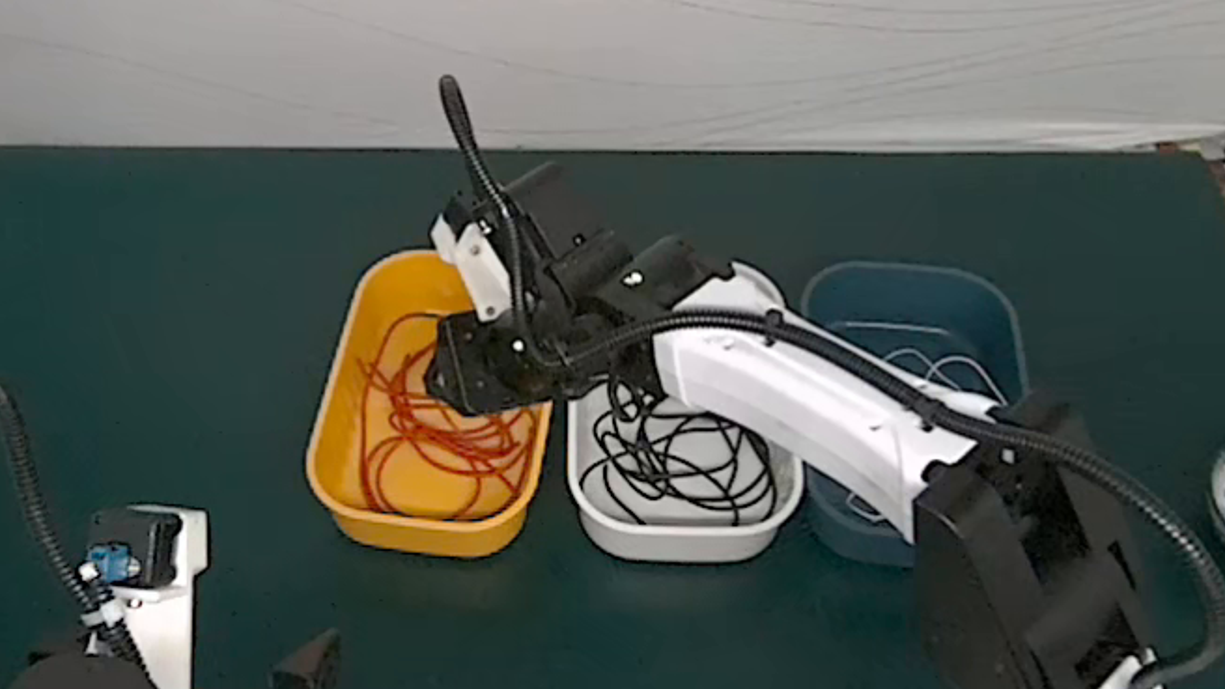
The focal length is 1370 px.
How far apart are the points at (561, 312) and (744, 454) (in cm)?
15.1
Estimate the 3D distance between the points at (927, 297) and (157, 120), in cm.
68.9
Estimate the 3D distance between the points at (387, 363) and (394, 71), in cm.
27.3
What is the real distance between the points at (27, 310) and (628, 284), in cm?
60.6
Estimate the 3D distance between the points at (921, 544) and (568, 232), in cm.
29.1
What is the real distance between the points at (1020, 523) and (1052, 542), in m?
0.02
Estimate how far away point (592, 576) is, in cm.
98.8
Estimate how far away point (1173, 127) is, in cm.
126.3
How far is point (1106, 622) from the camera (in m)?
0.62
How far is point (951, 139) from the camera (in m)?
1.27
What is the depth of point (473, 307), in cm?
88.4
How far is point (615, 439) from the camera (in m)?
1.01
